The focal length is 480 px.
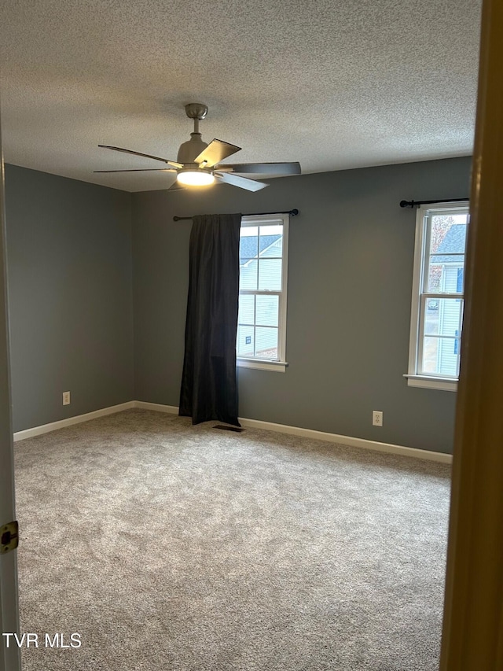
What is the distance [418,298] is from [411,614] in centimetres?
253

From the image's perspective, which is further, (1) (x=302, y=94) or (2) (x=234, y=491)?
(2) (x=234, y=491)

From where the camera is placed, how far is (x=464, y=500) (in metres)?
0.44

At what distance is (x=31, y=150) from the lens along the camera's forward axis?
3.72 metres

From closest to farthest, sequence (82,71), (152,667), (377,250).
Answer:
(152,667) < (82,71) < (377,250)

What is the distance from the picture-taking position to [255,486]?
3480 mm

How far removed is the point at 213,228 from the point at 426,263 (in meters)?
2.09

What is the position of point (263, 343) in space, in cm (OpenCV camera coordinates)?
(12, 8, 486)

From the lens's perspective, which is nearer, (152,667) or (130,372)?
(152,667)

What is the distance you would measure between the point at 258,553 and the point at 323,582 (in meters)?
0.40

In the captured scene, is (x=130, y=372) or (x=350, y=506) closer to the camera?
(x=350, y=506)

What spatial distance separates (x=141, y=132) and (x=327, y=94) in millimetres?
1368

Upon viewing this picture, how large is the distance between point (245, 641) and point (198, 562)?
61cm

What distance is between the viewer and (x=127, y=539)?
2.73 m

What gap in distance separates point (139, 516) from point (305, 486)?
1194 mm

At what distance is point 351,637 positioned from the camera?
199 centimetres

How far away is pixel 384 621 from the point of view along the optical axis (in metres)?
2.09

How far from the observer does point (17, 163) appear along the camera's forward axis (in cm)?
414

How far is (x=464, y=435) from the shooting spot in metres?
0.44

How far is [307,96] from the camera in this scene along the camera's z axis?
8.45ft

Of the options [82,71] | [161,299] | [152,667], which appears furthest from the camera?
[161,299]

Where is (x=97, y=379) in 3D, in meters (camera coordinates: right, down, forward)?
(-1.66, 0.47, 5.17)

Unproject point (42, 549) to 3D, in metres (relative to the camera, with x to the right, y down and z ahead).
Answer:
(-1.13, 1.16, 2.60)
